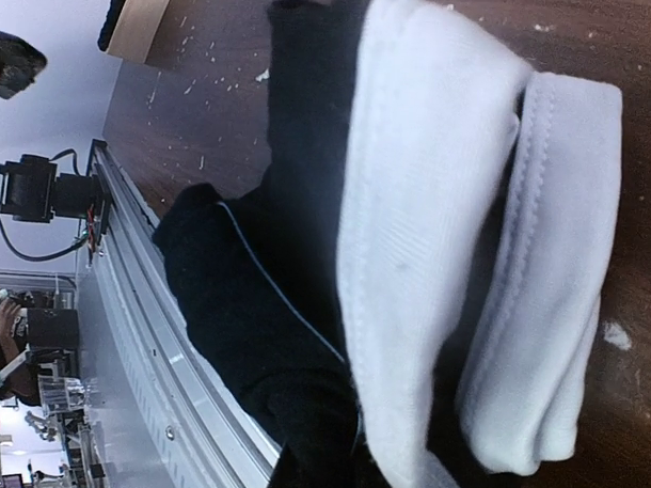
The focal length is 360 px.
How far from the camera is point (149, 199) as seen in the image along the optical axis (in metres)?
0.263

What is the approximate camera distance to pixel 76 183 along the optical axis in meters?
0.412

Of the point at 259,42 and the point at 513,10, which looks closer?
the point at 513,10

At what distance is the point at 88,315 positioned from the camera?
1.637ft

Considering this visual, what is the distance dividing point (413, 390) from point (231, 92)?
17.4 cm

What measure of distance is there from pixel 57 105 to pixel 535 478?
0.792 metres

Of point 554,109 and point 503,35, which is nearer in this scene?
point 554,109

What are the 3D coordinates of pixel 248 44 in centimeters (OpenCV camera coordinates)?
(-4.1, -10.5, 16.8)

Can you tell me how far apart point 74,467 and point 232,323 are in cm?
341.5

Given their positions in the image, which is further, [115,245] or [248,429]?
[115,245]

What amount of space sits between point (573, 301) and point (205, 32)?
0.870 ft

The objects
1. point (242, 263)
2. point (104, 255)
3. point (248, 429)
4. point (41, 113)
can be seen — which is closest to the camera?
point (242, 263)

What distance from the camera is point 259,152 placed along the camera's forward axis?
0.148m

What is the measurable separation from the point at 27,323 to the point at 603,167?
80.6 cm

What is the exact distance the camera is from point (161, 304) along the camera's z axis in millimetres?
227

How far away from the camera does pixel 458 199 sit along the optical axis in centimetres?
3.9

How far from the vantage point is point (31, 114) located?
499 millimetres

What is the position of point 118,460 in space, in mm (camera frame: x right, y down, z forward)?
(-269, 282, 361)

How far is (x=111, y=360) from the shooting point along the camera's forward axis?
34.9 centimetres

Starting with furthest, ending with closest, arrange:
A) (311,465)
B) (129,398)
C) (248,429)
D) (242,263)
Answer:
(129,398), (248,429), (242,263), (311,465)

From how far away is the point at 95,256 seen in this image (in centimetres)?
44.2

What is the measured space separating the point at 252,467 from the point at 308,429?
9.6 centimetres

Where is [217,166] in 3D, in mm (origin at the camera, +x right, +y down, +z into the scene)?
(-55, -40, 177)
